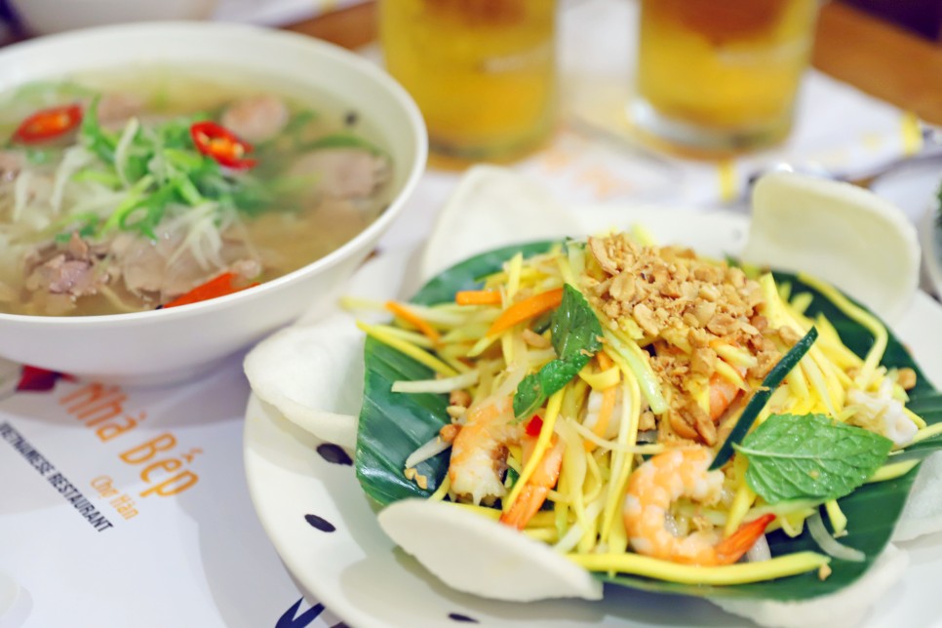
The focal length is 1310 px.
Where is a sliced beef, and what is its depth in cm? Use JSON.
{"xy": [342, 172], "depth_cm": 59.2}
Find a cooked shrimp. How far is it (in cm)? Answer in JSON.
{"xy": [671, 489], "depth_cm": 42.7}
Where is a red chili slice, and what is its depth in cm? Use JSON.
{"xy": [210, 290], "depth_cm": 50.5}
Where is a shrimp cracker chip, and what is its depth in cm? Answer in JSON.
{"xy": [483, 554], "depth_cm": 39.9}
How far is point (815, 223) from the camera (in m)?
0.534
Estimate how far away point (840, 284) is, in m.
0.540
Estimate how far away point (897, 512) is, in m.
0.429
